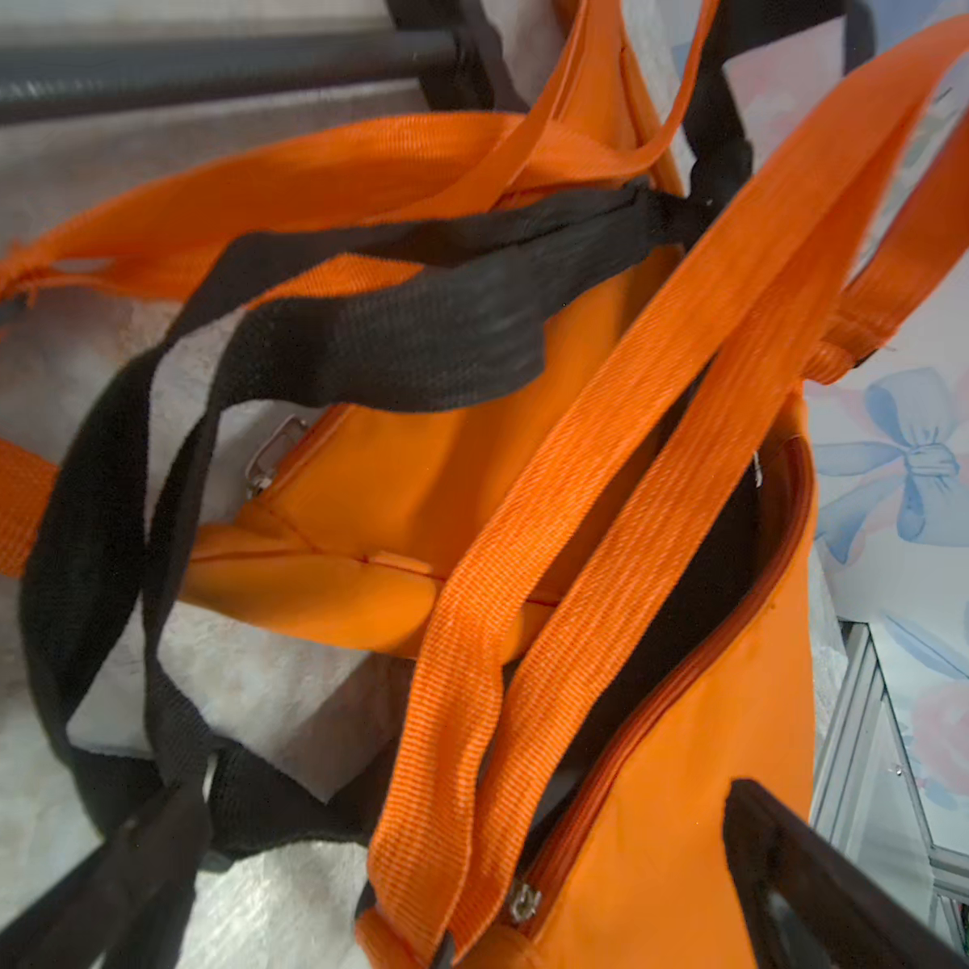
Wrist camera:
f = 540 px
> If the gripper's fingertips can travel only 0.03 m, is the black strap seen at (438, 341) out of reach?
Yes
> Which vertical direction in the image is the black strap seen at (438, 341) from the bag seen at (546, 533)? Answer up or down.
Up
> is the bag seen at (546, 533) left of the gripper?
No
